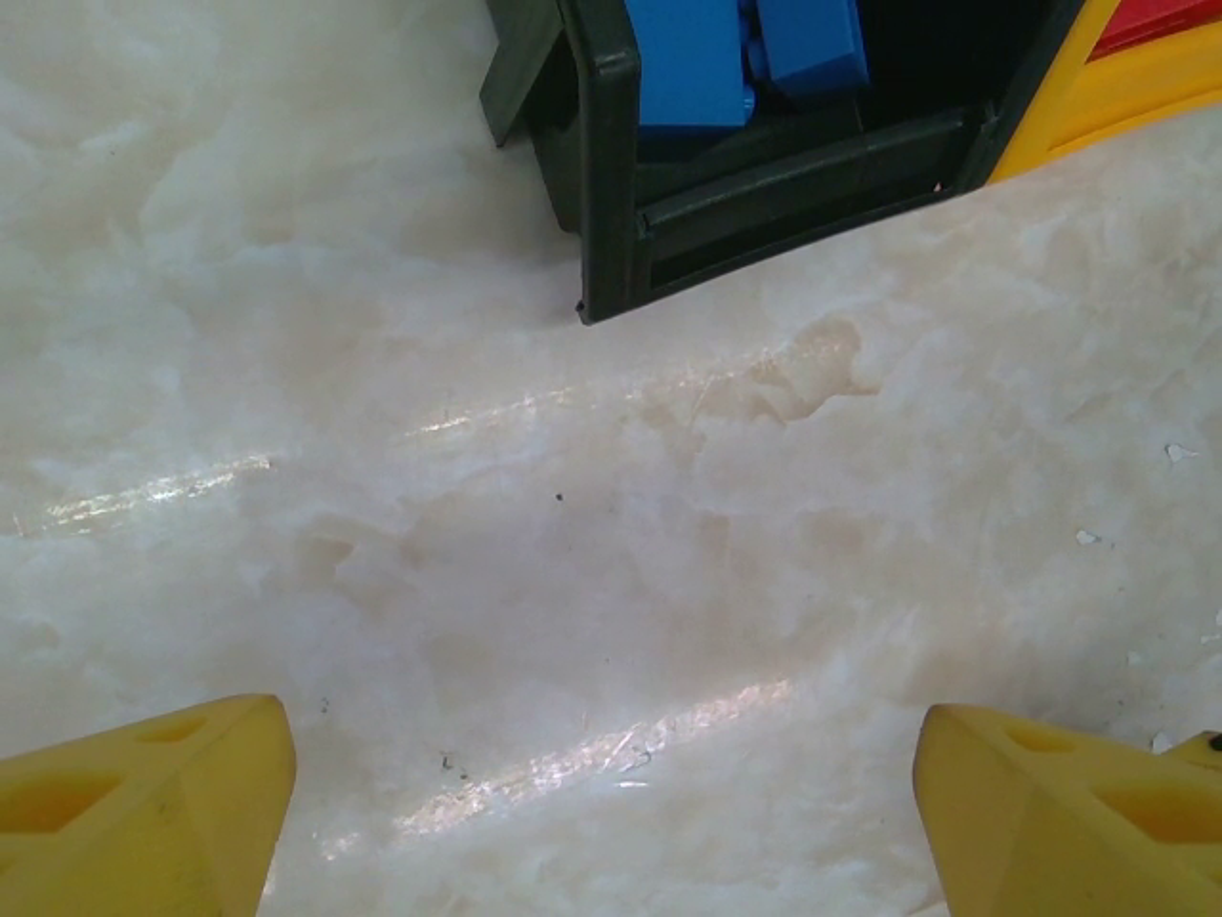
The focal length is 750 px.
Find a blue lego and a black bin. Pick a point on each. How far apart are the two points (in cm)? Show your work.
Blue lego: pixel (808, 52), depth ≈ 17.2 cm
Black bin: pixel (669, 218), depth ≈ 16.5 cm
Gap in the image plane ≈ 5.3 cm
Depth gap = 17.2 − 16.5 = 0.7 cm
Distance = √(gap in the image plane² + depth gap²) = √(5.3² + 0.7²) = 5.3 cm
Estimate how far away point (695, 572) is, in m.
0.224
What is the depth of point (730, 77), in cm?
17.6
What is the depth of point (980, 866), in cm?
8.0
